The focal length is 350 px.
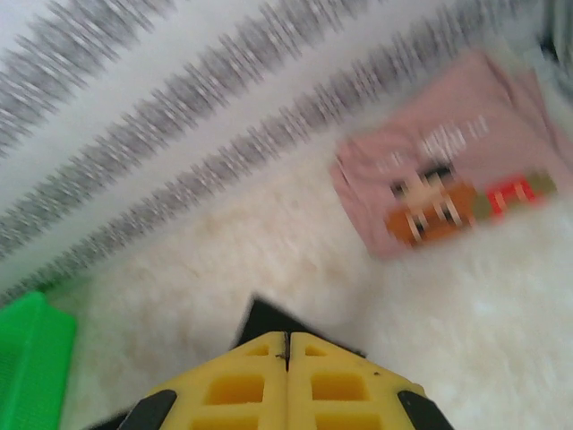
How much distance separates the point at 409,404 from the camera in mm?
59

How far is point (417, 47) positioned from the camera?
18.50 inches

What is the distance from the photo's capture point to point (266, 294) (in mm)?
525

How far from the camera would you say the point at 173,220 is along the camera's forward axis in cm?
68.3

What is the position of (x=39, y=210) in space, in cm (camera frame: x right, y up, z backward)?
(-42.6, 1.4, -60.2)

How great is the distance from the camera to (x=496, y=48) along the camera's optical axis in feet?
1.514

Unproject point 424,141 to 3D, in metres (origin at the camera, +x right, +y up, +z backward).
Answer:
(0.177, 0.099, -0.449)

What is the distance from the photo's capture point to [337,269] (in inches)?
18.86

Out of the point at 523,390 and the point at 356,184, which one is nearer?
the point at 523,390

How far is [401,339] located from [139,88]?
448 mm

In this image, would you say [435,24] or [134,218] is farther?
[134,218]

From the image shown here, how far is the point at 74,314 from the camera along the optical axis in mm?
782

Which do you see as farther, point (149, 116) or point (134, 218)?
point (134, 218)

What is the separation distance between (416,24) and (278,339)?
0.483m

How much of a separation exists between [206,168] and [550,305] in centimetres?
49.3

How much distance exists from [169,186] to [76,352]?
419 mm

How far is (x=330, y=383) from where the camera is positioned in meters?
0.072

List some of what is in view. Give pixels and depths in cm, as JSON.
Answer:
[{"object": "pink t-shirt", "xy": [448, 171], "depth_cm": 41.1}]
